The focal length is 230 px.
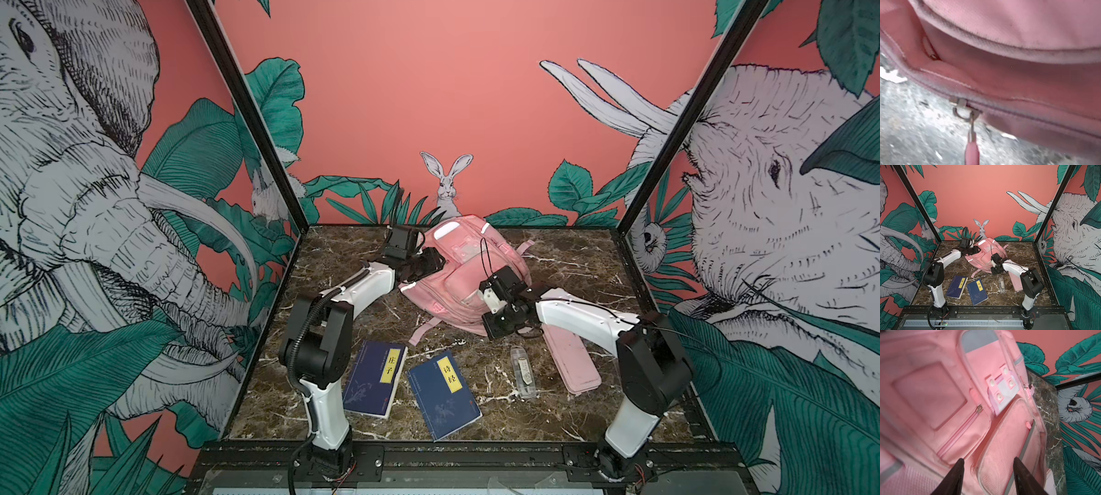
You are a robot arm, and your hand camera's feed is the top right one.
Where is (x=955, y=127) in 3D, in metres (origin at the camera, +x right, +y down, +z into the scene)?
(-0.024, 0.027, 0.157)

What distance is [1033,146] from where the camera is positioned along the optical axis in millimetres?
154

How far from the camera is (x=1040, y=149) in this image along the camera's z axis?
0.153 m

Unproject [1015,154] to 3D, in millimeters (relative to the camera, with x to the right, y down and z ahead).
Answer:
(15, 42, 156)

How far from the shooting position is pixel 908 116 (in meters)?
0.159

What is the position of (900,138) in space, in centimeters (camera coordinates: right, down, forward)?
(-6.5, 3.7, 16.4)

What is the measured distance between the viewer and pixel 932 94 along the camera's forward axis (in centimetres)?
15.3

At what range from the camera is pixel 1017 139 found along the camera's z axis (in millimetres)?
154

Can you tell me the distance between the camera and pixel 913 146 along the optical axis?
6.48 inches

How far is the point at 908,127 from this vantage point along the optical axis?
0.161 m

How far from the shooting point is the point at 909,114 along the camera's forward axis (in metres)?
0.159

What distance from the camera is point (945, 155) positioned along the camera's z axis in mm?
163
